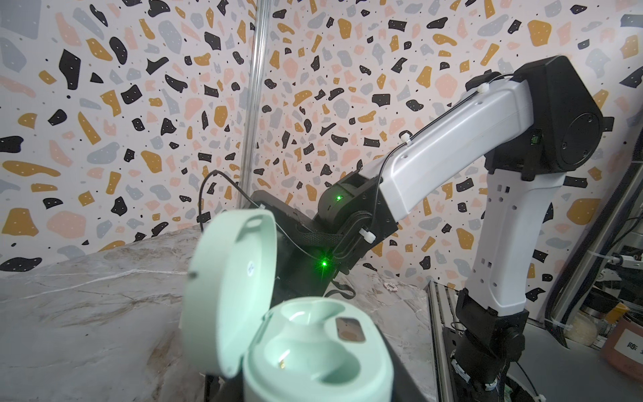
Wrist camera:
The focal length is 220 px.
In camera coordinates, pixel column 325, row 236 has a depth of 9 in.
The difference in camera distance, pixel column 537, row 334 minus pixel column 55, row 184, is 5 in.
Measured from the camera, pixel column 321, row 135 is 31 in away.
